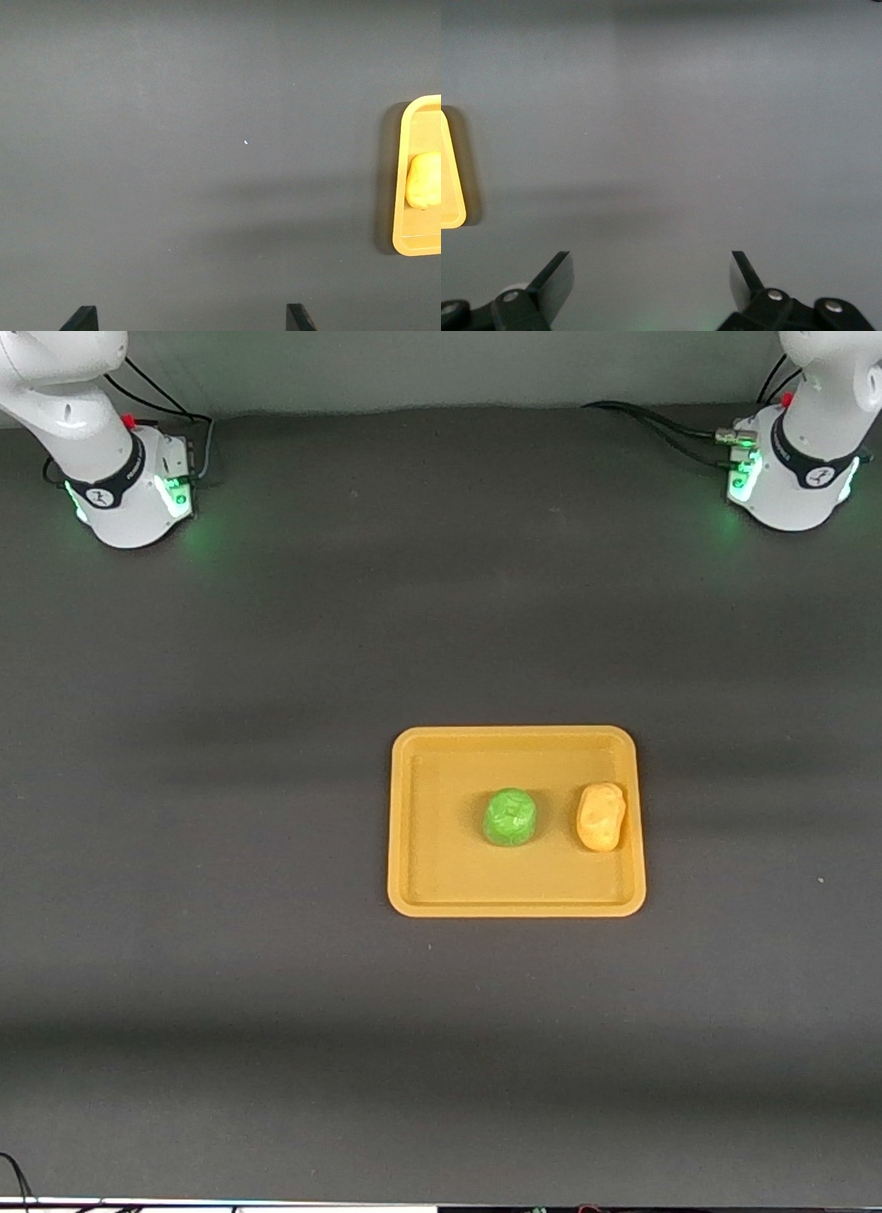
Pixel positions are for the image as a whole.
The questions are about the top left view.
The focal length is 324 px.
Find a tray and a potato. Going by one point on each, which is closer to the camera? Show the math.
Tray: pixel (436, 244), depth ≈ 55.3 cm
Potato: pixel (429, 178), depth ≈ 49.6 cm
Depths: 49.6 < 55.3
Closer: potato
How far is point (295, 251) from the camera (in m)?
0.57
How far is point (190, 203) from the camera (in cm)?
54.1
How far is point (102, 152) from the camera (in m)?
0.52
